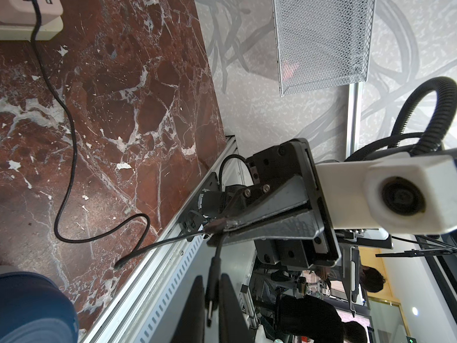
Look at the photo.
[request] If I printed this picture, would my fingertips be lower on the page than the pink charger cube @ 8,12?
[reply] yes
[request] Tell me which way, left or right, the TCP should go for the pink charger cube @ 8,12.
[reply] left
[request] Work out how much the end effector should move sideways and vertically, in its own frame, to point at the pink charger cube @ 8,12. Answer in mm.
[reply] 161 mm to the left, 126 mm up
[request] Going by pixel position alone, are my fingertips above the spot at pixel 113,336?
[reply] yes
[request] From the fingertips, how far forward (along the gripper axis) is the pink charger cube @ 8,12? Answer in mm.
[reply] ~133 mm
